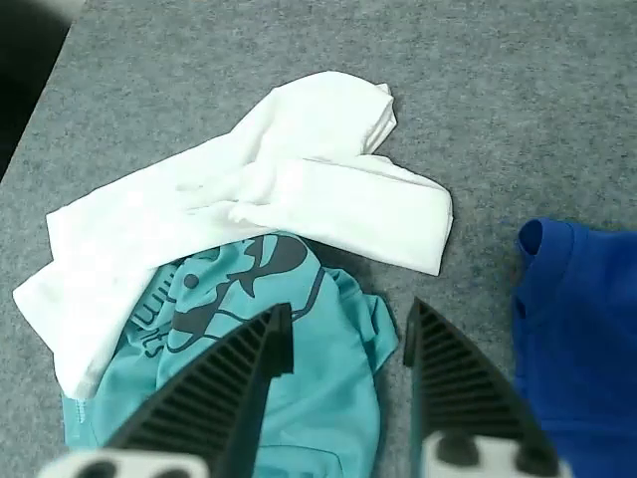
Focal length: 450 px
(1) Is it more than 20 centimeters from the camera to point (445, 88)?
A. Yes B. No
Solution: A
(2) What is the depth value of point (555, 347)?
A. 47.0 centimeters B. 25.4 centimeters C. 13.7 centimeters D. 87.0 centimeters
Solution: B
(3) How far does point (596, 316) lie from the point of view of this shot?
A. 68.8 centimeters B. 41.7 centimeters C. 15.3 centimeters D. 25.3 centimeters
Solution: D
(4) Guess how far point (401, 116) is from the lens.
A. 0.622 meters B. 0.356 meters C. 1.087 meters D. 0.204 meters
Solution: B
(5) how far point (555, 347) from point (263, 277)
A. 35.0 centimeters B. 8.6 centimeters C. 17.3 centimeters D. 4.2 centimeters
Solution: C
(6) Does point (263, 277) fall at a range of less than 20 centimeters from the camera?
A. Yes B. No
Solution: B
